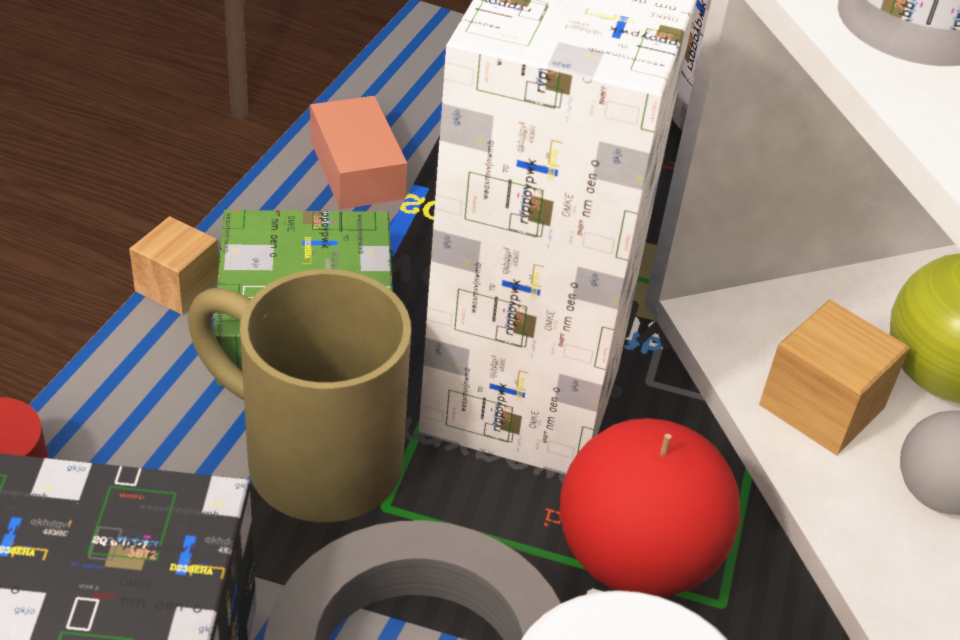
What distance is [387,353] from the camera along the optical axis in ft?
1.868

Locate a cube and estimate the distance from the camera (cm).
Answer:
[833,376], 57.6 cm

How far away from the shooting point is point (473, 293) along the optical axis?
538mm

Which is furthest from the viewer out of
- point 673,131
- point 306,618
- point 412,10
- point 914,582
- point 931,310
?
point 412,10

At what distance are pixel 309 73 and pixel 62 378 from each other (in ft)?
5.775

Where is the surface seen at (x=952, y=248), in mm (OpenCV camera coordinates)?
(240, -36, 705)

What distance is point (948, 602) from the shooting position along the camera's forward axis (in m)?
0.547

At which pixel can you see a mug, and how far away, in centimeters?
(309, 424), 52.5 centimeters

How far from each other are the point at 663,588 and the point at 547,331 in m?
0.107

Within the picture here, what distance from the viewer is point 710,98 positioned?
1.901 feet

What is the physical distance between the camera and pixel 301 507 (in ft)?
1.840

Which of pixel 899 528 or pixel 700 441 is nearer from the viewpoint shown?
pixel 700 441

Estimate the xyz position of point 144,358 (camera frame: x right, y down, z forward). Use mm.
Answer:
(-151, 17, 625)

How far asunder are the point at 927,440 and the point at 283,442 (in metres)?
0.258

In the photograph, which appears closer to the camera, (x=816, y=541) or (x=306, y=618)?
(x=306, y=618)

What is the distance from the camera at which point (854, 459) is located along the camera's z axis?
59.7 cm

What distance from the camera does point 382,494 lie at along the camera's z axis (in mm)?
572

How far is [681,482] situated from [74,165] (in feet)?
5.736

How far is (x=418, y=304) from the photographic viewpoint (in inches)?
26.09
